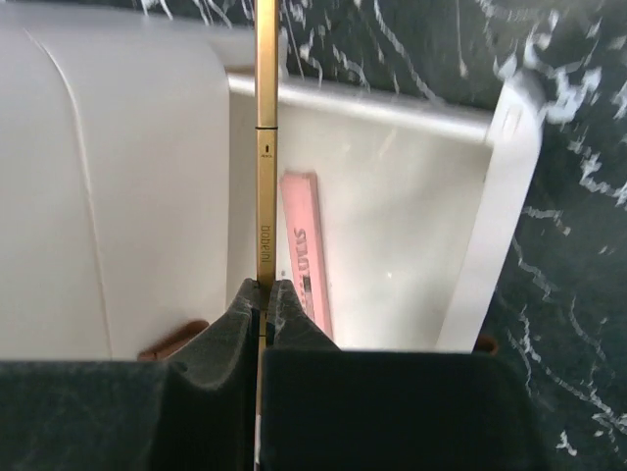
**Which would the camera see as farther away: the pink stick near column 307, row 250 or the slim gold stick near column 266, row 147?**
pink stick

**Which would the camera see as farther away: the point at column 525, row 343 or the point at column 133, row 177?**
point at column 525, row 343

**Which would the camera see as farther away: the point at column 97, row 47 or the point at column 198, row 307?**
point at column 198, row 307

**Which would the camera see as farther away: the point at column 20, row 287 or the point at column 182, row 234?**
point at column 182, row 234

